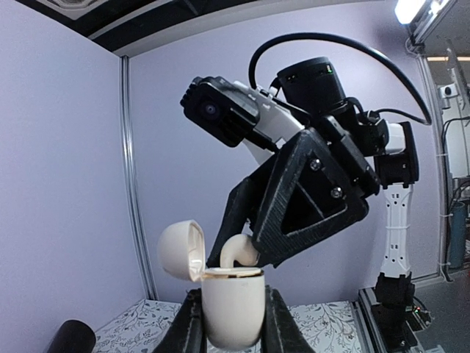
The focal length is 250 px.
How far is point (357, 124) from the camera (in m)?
0.24
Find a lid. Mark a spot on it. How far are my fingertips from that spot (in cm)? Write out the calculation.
Where the fingertips would meet: at (233, 299), depth: about 9.4 cm
Lid: at (180, 248), depth: about 7.7 cm
Ahead = object depth - fingertip depth = 7.7 - 9.4 = -1.7 cm
Right of the fingertips: about -1.7 cm
Down from the fingertips: about -2.7 cm
Total distance = sqrt(ahead^2 + right^2 + down^2) = sqrt((-1.7)^2 + (-1.7)^2 + (-2.7)^2) = 3.6 cm
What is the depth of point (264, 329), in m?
0.07
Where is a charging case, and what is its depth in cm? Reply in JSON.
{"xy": [233, 305], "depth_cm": 6.9}
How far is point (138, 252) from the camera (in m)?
0.84
